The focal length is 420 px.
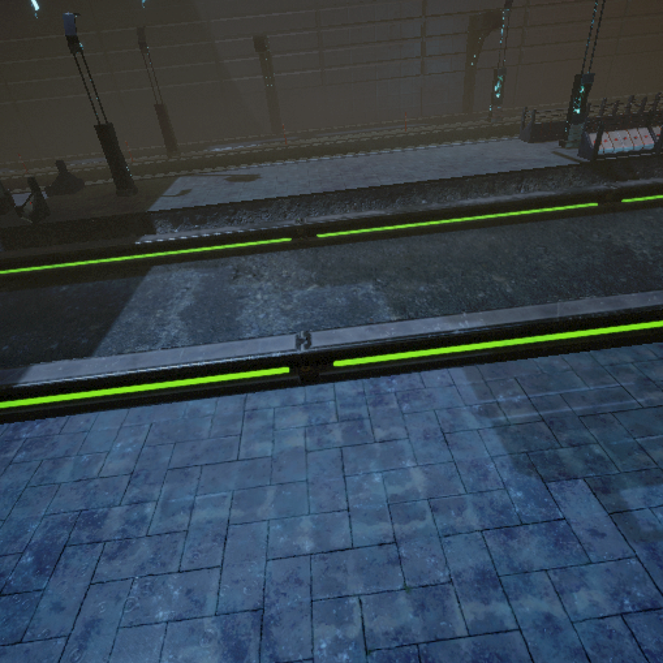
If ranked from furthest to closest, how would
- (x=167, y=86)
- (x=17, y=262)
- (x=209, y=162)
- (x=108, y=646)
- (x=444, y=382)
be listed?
(x=167, y=86)
(x=209, y=162)
(x=17, y=262)
(x=444, y=382)
(x=108, y=646)

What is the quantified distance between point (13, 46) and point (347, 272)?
25.5 metres

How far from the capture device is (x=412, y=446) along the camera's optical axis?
16.1 ft

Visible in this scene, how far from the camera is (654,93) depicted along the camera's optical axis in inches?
1043

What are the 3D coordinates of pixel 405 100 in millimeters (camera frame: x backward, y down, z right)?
(-26179, -14431, 4686)

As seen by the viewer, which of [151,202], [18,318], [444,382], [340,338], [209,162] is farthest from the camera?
[209,162]

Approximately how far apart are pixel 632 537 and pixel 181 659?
13.4 ft

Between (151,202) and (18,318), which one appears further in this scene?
(151,202)

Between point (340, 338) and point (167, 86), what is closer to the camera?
point (340, 338)

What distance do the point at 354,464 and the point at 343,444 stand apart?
1.07 feet

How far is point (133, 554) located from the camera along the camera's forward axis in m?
4.15

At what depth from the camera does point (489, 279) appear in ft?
34.0

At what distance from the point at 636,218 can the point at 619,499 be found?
1201 cm

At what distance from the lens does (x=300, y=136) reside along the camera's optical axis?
24.7m

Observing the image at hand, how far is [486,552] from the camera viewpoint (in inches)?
150

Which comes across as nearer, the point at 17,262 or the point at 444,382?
the point at 444,382

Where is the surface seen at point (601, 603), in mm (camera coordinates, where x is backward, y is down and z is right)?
(-3363, 2245, 2226)

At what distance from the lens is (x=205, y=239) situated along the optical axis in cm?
1292

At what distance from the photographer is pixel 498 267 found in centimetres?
1085

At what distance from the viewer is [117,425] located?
18.7 feet

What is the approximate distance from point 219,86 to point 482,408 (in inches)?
1039

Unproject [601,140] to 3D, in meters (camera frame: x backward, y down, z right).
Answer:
(-14.05, -6.51, 9.18)

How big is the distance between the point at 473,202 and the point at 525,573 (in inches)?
460
